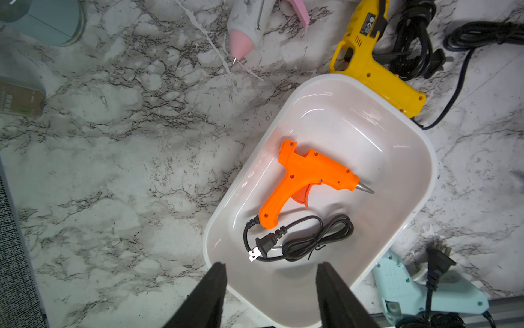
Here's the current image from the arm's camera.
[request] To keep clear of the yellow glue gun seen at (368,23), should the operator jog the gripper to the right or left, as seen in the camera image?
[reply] Left.
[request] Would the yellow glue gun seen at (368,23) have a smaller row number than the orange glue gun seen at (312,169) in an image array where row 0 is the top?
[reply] Yes.
